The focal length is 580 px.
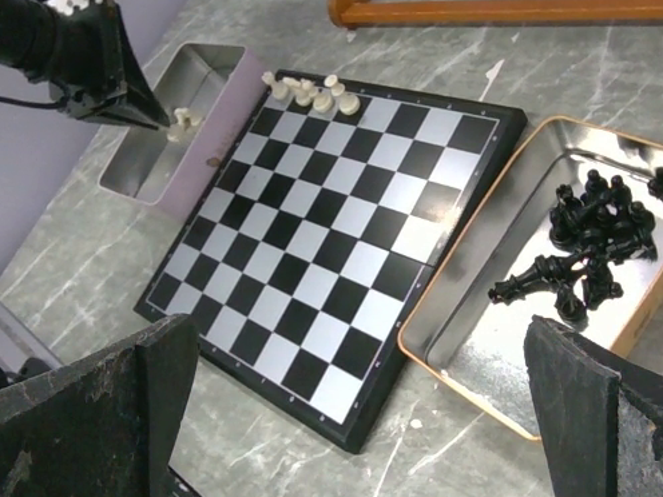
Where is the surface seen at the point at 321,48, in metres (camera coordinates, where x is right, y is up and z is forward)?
(-0.009, 0.210, 0.617)

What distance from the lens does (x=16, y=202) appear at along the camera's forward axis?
0.768 m

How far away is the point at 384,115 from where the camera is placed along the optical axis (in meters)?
0.504

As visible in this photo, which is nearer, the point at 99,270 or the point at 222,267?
the point at 222,267

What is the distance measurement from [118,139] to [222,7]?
0.701 ft

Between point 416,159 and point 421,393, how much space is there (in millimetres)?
185

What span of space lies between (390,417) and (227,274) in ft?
0.663

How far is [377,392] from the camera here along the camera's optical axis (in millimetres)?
403

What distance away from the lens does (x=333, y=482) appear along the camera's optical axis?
1.328ft

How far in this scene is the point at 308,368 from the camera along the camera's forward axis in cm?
43.6

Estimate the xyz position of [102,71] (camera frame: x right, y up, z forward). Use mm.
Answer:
(-198, 154, 523)

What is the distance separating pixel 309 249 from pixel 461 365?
0.163 m

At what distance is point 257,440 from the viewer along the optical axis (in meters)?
0.454

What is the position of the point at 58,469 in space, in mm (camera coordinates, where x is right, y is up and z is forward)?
(-40, -33, 89)

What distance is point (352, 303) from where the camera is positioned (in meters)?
0.439

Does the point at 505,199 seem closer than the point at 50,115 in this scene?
Yes

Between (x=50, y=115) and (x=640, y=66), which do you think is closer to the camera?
(x=640, y=66)

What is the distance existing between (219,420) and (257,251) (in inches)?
5.66

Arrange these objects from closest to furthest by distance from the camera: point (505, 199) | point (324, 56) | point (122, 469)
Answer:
point (122, 469) < point (505, 199) < point (324, 56)

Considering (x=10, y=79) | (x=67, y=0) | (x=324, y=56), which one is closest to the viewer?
(x=67, y=0)

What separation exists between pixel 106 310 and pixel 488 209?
0.414 m

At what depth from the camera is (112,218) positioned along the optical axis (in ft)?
2.228

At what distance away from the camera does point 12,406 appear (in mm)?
88
